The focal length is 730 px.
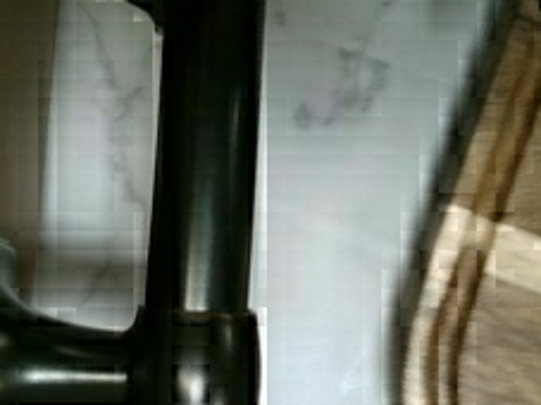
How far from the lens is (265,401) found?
226 millimetres

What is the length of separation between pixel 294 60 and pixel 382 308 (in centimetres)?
8.1

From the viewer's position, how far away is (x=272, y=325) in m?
0.227

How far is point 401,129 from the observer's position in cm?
23.0

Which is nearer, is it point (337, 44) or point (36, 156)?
point (36, 156)

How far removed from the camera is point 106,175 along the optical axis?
22.4cm

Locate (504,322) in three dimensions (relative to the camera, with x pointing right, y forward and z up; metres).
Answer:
(0.065, 0.216, -0.034)

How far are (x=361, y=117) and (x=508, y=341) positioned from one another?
3.03 inches

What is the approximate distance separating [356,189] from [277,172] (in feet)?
0.081

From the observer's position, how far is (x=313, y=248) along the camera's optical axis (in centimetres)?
22.8

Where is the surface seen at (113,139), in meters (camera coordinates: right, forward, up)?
(-0.049, 0.224, 0.020)

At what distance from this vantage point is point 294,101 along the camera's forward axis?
229 mm

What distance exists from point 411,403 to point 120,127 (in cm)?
11.7

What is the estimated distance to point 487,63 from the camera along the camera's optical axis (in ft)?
0.744

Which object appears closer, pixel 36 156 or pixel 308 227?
pixel 36 156

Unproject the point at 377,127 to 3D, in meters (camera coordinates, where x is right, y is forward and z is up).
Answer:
(0.033, 0.230, 0.023)

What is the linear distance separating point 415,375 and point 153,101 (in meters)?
0.112

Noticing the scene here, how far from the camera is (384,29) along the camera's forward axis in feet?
0.756

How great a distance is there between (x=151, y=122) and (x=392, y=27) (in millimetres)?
81

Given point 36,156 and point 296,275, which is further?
point 296,275

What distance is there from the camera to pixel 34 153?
0.673 ft
